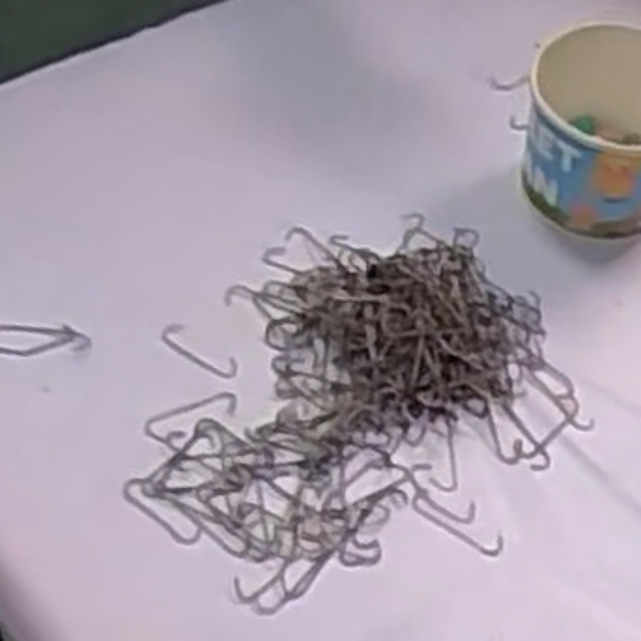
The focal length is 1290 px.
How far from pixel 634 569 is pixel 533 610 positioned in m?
0.05

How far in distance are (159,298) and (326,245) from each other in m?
0.09

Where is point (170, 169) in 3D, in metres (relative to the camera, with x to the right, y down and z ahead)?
(-0.079, -0.080, 0.699)

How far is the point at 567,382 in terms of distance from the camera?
23.81 inches

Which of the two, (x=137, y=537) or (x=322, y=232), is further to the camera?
(x=322, y=232)

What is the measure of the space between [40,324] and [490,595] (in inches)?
9.63

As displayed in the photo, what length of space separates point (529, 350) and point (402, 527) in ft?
0.37

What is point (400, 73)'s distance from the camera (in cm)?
74.9

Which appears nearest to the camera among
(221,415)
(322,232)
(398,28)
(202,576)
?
(202,576)

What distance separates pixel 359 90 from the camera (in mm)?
749

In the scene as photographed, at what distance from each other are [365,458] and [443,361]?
5.8cm

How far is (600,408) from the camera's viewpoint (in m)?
0.60

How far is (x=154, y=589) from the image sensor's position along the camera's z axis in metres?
0.53

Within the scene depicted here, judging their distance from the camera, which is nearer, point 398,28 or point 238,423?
point 238,423

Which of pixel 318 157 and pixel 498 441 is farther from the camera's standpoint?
pixel 318 157

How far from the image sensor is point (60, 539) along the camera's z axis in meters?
0.54

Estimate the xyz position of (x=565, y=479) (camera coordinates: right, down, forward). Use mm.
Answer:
(110, 72, 575)

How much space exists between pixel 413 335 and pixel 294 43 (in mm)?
261

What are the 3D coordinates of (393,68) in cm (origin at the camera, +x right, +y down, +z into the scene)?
(4.2, -14.6, 75.3)

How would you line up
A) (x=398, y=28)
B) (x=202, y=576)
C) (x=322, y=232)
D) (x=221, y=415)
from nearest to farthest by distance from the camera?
(x=202, y=576)
(x=221, y=415)
(x=322, y=232)
(x=398, y=28)

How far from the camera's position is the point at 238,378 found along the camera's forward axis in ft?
1.97

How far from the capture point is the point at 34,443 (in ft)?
1.89

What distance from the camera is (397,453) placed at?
575 millimetres
